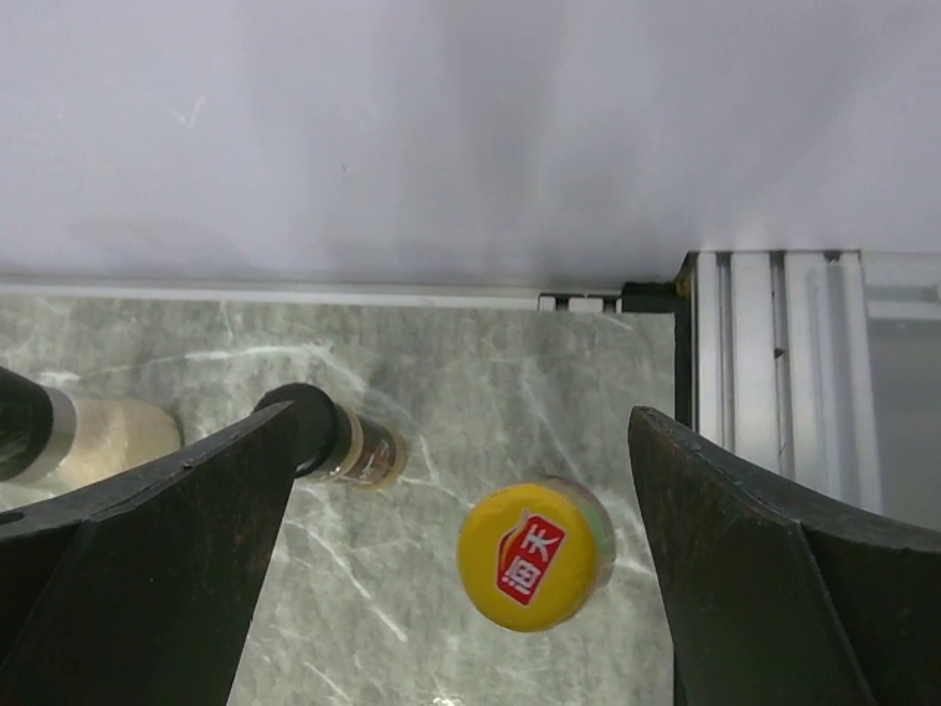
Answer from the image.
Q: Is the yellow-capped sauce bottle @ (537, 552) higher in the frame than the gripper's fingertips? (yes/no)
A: no
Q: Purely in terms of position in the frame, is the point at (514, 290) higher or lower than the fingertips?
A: higher
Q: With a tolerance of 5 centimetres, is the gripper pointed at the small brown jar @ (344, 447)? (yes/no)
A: no
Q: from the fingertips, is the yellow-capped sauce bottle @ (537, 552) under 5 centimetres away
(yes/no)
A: yes
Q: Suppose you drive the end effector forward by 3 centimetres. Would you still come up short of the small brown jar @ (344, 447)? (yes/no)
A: yes
